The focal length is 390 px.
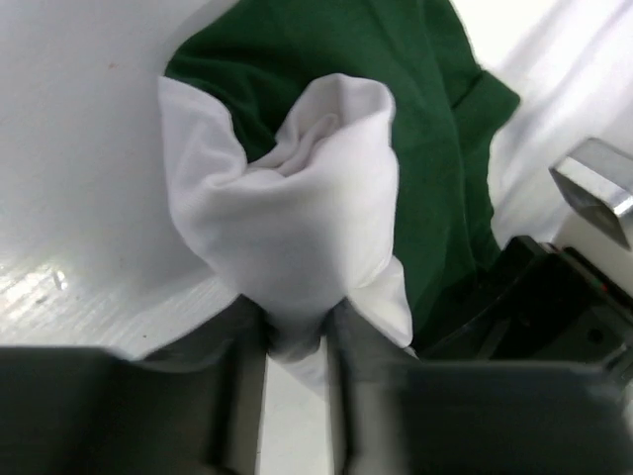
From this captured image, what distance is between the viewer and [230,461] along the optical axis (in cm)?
7.6

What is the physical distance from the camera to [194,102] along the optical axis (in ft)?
0.362

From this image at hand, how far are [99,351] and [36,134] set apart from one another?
3.83 inches

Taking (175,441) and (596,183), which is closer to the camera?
(175,441)

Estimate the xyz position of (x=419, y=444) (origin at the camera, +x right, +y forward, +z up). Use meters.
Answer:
(0.008, 0.029, -0.016)

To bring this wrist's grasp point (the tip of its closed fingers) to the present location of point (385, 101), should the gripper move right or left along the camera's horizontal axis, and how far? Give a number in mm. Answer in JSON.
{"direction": "right", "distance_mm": 28}

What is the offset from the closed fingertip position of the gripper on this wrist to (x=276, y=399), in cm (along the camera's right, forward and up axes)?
(-1.5, 6.2, -6.9)

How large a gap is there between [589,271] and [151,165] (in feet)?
0.693

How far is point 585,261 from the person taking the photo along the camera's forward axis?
0.659ft

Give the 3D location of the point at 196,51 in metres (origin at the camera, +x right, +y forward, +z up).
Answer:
(-0.035, 0.113, 0.055)

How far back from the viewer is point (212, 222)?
107 millimetres

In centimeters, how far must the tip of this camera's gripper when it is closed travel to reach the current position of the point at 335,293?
3.3

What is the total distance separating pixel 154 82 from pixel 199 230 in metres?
0.047

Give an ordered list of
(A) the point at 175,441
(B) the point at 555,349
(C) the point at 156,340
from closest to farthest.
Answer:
1. (A) the point at 175,441
2. (C) the point at 156,340
3. (B) the point at 555,349

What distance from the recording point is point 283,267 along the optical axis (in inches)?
4.45

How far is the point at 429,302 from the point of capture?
0.230m

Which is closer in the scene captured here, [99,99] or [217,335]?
[217,335]

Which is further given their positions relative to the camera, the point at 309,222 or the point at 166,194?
the point at 166,194

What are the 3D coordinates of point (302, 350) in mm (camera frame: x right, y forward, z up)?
(-4, 128, -37)

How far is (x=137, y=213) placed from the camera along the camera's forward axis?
127 mm

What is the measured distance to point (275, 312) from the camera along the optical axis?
0.119 metres

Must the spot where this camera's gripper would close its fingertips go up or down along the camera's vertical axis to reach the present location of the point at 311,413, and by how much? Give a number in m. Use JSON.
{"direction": "down", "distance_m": 0.088}

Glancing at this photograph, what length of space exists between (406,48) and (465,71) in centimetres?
4.0

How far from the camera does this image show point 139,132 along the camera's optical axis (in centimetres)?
11.7

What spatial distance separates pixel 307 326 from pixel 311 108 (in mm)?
71

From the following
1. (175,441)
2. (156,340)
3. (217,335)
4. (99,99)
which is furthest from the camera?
(156,340)

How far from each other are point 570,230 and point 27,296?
0.801 feet
